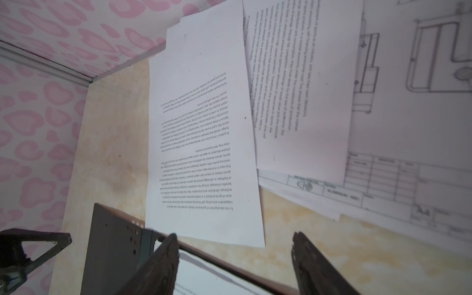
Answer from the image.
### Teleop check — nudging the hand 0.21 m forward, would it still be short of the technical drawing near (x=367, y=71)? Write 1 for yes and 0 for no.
0

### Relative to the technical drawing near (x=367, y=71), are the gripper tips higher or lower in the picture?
lower

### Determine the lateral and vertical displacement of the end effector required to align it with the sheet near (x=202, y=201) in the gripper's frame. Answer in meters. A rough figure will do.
0.04 m to the left and 0.07 m down

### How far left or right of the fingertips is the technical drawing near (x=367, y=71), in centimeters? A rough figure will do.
11 cm to the right

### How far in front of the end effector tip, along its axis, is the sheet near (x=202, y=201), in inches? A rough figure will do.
about 4 in

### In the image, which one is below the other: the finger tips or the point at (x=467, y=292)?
the point at (x=467, y=292)

